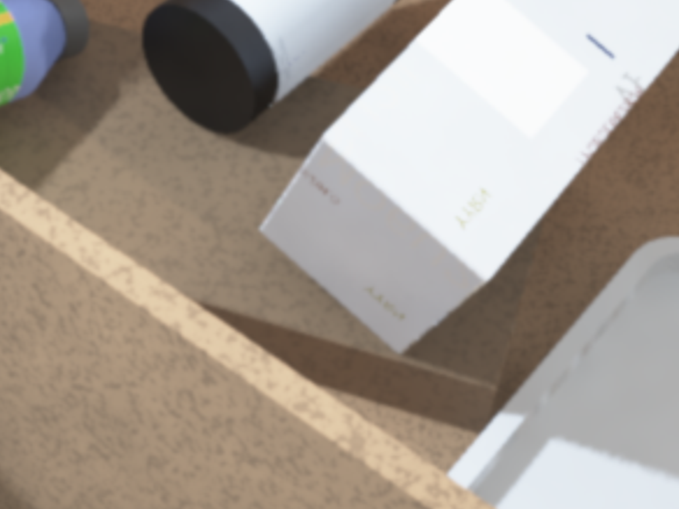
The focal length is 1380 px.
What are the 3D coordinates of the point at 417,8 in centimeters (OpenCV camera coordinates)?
(3.7, -11.8, 66.4)

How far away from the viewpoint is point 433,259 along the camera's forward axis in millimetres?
436

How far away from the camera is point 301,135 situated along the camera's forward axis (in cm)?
56.0

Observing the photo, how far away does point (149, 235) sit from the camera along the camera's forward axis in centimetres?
51.9

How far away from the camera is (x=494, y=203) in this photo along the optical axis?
17.21 inches

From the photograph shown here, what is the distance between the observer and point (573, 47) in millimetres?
470

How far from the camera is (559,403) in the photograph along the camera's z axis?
1.703ft

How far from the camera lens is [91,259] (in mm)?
270

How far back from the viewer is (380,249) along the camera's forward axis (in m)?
0.451

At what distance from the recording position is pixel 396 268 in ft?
1.487
